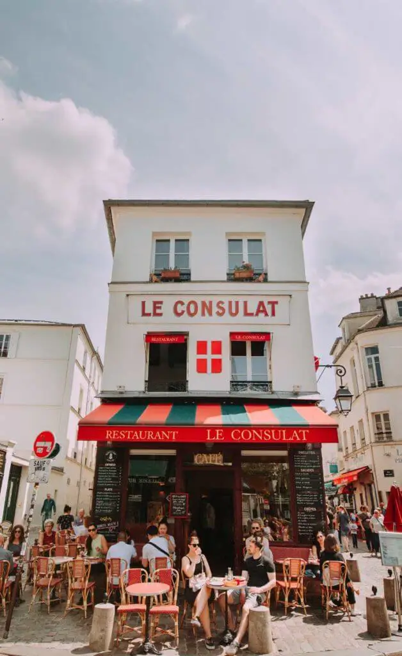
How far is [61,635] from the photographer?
5.84m

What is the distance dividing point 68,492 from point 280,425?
16909 mm

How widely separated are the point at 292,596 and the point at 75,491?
59.9 feet

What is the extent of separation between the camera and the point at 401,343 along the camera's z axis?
20969 millimetres

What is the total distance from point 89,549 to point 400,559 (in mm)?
5813

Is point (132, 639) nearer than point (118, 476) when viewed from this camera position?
Yes

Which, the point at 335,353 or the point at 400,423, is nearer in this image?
the point at 400,423

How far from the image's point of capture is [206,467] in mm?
9766

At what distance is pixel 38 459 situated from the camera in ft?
24.5

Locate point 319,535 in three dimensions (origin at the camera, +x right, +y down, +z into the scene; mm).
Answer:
(2322, 4084, 8047)

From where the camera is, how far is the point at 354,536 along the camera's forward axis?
54.0ft

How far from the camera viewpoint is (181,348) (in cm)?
1110

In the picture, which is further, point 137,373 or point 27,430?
point 27,430

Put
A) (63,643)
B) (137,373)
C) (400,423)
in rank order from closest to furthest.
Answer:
1. (63,643)
2. (137,373)
3. (400,423)

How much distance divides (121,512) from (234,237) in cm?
794

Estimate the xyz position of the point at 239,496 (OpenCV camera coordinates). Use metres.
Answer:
(0.90, 3.93, 9.53)

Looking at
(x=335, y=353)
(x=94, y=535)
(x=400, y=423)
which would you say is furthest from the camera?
(x=335, y=353)

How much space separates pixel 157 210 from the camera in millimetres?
12117

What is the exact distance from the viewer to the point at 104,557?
8.19 m

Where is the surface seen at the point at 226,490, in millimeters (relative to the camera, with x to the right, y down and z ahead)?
(833, 5344, 13477)

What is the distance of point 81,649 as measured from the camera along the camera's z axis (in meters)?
5.28

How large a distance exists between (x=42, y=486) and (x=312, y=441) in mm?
14256

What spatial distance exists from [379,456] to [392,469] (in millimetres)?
807
